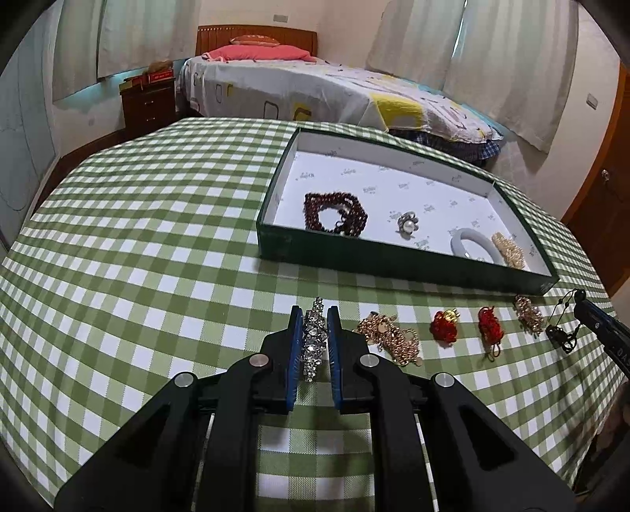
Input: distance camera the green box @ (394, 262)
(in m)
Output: The depth is 0.170 m.
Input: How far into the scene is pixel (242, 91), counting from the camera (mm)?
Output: Roughly 826 mm.
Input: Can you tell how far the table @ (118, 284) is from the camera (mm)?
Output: Roughly 139 mm from the viewpoint.
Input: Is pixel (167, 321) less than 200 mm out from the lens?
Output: yes
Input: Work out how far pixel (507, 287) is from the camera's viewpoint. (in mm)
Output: The camera is 185 mm from pixel (507, 287).
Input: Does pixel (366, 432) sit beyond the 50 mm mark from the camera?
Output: yes
